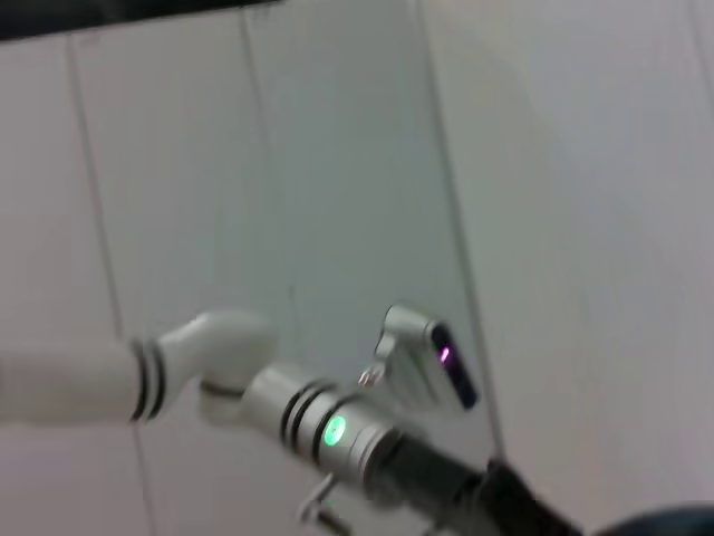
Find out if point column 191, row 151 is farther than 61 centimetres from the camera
Yep
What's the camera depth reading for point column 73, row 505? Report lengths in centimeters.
109.0
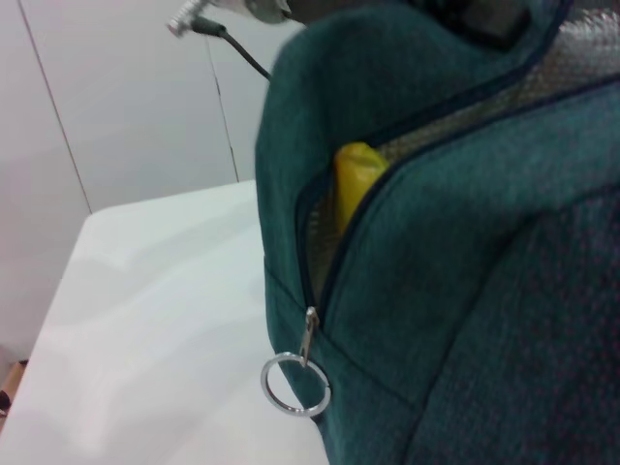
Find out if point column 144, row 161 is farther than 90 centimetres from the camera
Yep
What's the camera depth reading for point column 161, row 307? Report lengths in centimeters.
45.4
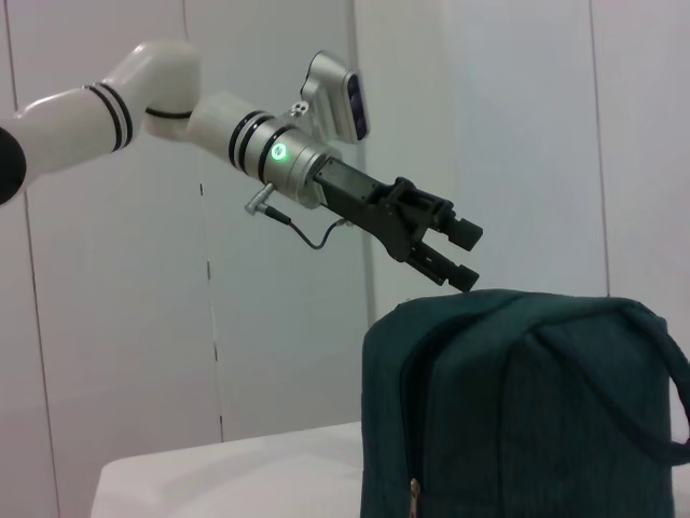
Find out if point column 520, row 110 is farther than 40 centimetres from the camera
Yep
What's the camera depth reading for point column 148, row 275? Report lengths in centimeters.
148.6
